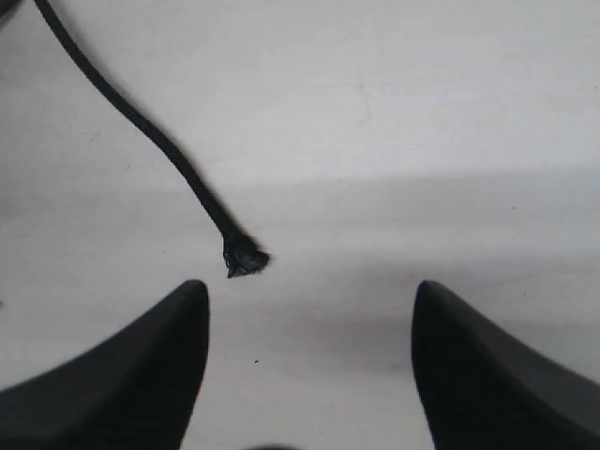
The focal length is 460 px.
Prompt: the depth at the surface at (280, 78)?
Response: 0.228 metres from the camera.

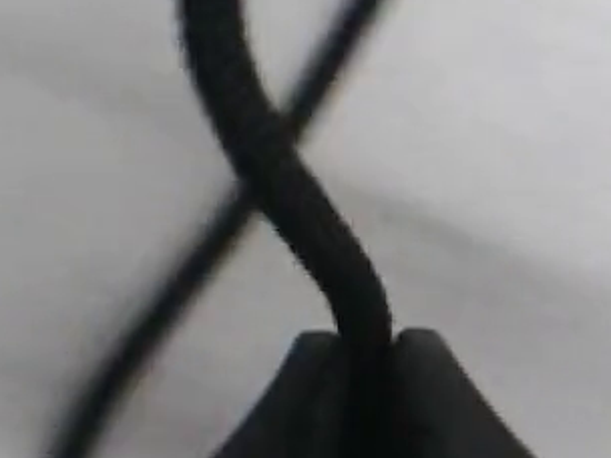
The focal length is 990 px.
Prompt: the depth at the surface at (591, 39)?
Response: 0.188 metres from the camera.

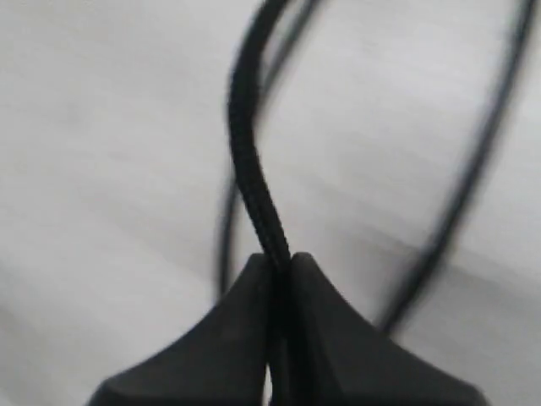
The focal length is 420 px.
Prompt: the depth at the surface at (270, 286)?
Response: 0.096 metres from the camera.

